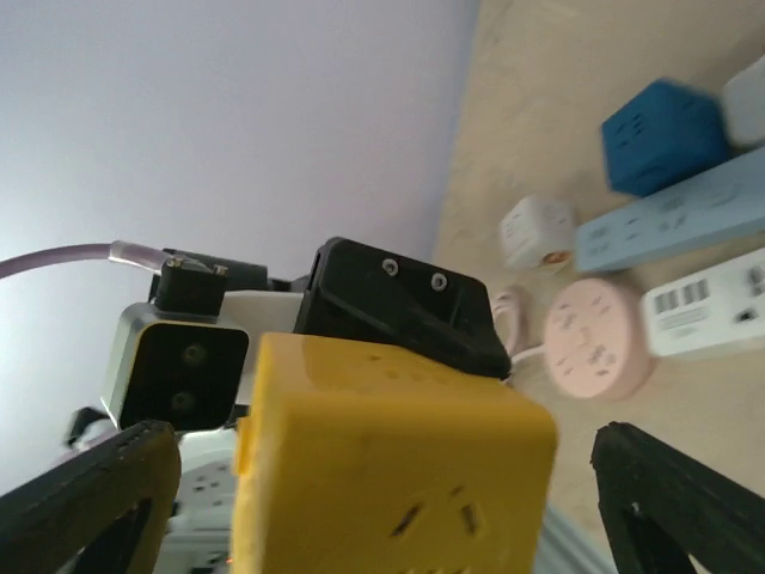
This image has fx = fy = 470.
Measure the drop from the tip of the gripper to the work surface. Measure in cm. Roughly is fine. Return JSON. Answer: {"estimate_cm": 28}
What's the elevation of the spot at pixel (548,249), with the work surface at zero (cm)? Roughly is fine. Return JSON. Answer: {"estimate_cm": 4}
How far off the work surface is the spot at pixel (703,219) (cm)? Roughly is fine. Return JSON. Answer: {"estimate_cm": 3}
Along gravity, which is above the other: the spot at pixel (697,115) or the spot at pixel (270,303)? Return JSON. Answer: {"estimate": "spot at pixel (270,303)"}
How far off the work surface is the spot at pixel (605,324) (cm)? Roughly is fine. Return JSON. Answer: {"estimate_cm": 3}
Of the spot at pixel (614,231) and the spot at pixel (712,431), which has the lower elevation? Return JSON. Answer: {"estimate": "spot at pixel (712,431)"}
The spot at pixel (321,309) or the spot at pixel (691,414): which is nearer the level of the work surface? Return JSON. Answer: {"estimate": "spot at pixel (691,414)"}
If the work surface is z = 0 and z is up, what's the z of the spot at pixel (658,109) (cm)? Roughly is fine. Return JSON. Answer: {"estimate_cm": 6}
